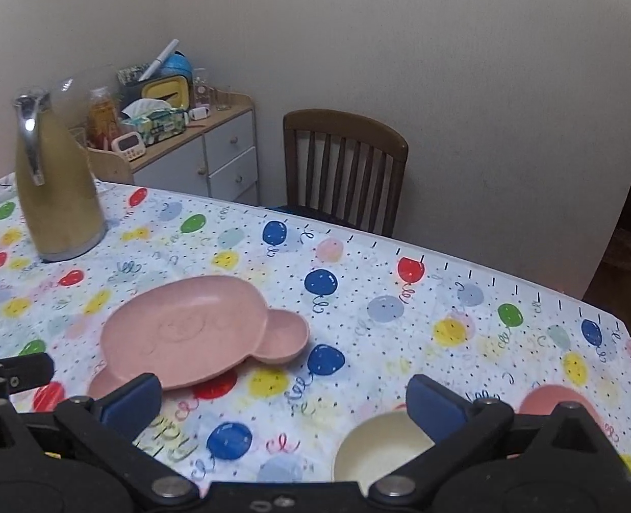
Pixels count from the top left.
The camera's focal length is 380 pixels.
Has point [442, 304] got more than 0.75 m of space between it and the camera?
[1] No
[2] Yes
1
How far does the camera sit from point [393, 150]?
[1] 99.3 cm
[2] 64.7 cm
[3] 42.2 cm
1
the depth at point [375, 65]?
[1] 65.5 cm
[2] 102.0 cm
2
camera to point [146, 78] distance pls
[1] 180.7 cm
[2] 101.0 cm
2
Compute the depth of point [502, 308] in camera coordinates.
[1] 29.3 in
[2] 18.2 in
2
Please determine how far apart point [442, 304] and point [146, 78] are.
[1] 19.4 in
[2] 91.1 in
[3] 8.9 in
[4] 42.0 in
4
